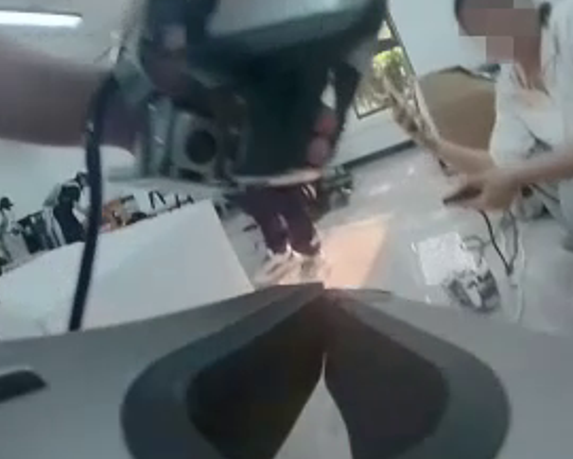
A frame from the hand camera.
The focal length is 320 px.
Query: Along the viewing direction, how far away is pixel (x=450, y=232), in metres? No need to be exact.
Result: About 1.33 metres.
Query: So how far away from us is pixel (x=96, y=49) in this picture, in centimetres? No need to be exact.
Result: Looks like 358 centimetres.
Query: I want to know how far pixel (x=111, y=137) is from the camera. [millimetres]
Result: 188 millimetres from the camera.
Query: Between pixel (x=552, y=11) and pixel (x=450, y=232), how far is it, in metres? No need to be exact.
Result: About 1.01 metres.
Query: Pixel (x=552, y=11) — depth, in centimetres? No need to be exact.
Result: It's roughly 44 centimetres from the lens.
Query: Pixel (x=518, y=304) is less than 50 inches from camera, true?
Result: yep
